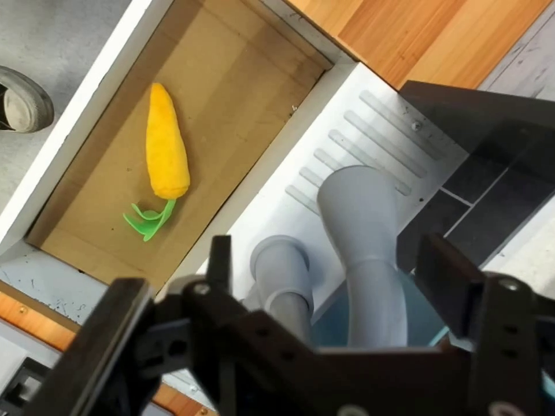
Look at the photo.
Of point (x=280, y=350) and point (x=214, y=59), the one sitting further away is point (x=214, y=59).
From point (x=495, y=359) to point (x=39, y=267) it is 425mm.
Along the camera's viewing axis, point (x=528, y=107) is 196mm out.
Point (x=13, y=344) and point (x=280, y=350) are 361mm apart.
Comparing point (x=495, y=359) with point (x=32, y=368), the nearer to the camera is point (x=495, y=359).
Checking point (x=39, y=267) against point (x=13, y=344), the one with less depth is point (x=13, y=344).
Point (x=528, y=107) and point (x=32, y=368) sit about 404mm from each other.
